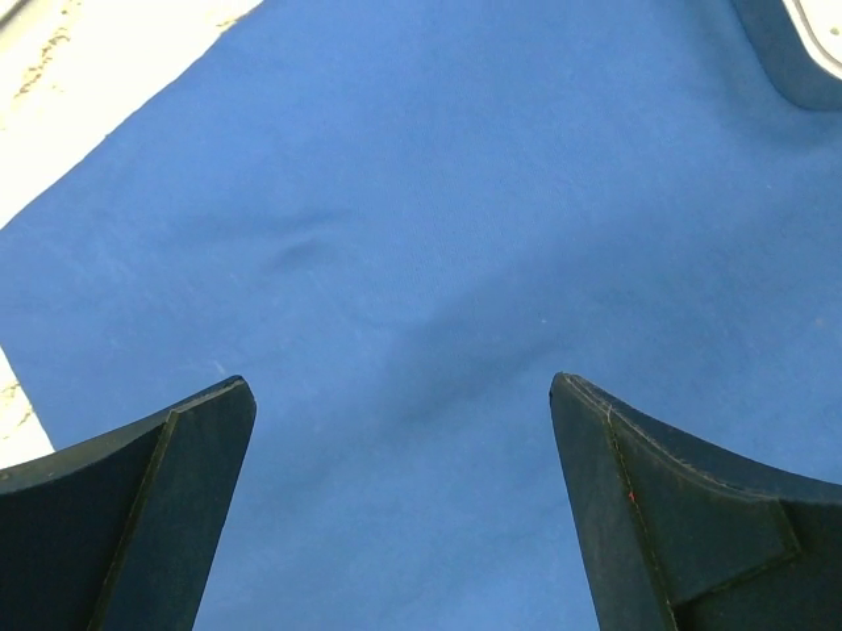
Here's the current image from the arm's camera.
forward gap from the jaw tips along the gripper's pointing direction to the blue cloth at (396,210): 13.1 centimetres
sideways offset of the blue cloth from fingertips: left: 0.7 centimetres
